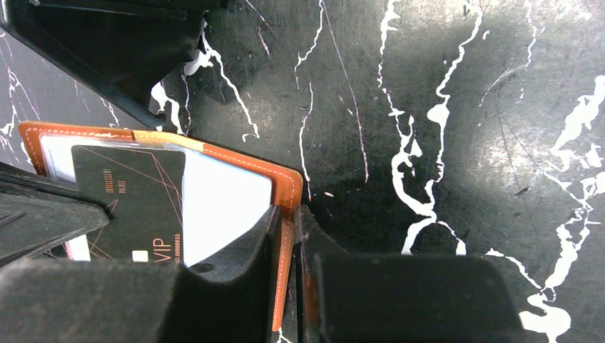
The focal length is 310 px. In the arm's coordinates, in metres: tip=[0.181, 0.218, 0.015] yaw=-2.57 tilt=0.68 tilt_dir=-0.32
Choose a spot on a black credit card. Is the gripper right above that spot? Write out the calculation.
Black credit card: at (129, 178)
Going straight down, the gripper lands at: (289, 209)
Offset right in the image ~ -0.090 m
Offset up in the image ~ 0.008 m
Image right, in the arm's axes = (cos(yaw), sin(yaw)) = (cos(-2.57), sin(-2.57)) = (-0.841, -0.541)
Image up, in the arm's axes = (-sin(yaw), cos(yaw)) = (0.541, -0.841)
Move = offset right * image right + offset up * image up = -0.090 * (-0.841, -0.541) + 0.008 * (0.541, -0.841) = (0.080, 0.042) m
Goal = tip + move = (0.181, 0.218) + (0.080, 0.042) = (0.261, 0.260) m
Distance to move = sqrt(0.080**2 + 0.042**2) = 0.090 m
Lined up (within 0.02 m)? 0.090 >= 0.02, so no
